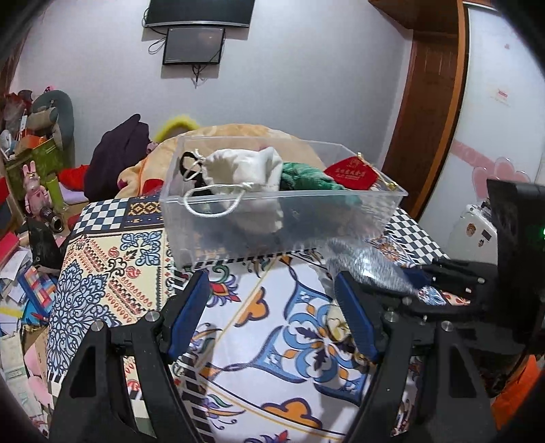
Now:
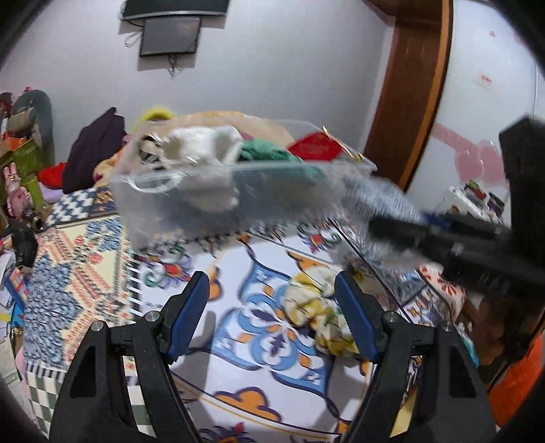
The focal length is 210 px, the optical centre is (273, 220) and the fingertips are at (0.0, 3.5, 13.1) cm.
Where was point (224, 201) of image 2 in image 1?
[270, 224]
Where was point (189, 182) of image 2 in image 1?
[242, 206]
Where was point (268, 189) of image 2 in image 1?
[311, 214]
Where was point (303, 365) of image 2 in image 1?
[342, 377]
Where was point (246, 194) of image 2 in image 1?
[291, 218]
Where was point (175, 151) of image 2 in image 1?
[220, 171]
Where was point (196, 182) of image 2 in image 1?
[248, 207]
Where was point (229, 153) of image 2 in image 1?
[272, 176]
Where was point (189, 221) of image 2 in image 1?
[233, 241]
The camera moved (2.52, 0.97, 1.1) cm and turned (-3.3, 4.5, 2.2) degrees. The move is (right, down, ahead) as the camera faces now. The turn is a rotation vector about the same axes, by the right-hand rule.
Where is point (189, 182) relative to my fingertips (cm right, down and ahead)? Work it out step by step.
Match in image 1: (242, 206)
Lens distortion: too large to triangulate
Depth ≈ 14.2 cm
Right of the camera ≈ -6.0 cm
Down from the camera ≈ -2.7 cm
Offset = (right, down, depth) - fingertips = (-6.0, -2.7, 14.2) - (0.0, 3.5, 13.1) = (-6.0, -6.2, 1.1) cm
If I closed now, would that point be between the fingertips? no
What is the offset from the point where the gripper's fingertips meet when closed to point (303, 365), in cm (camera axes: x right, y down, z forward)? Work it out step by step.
Match in image 1: (342, 377)
Lens distortion: too large to triangulate
Depth ≈ 11.5 cm
Right of the camera ≈ 2.0 cm
Down from the camera ≈ 9.8 cm
Offset = (right, down, depth) - fingertips = (2.0, 9.8, 11.5) - (0.0, 3.5, 13.1) = (2.0, 6.3, -1.6) cm
If I closed now, would that point be between the fingertips? no
